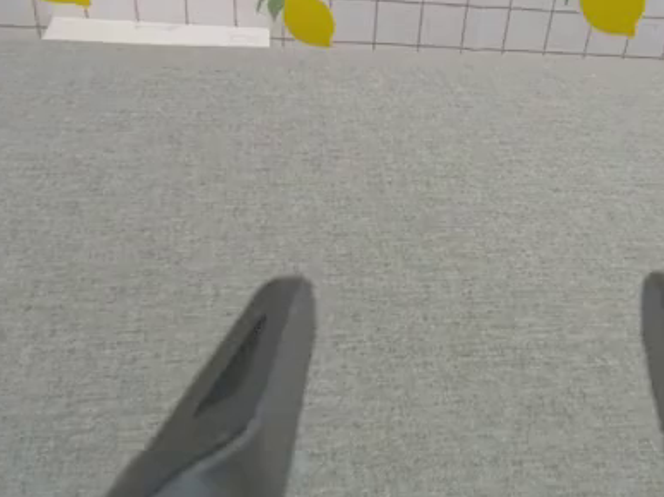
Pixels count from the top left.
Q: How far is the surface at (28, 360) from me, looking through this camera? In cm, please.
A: Roughly 23.3 cm
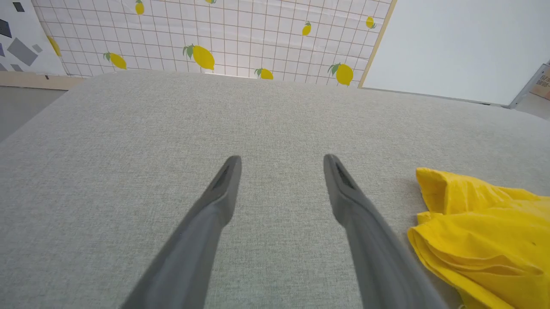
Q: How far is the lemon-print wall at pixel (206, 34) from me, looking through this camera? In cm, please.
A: Roughly 76.3 cm
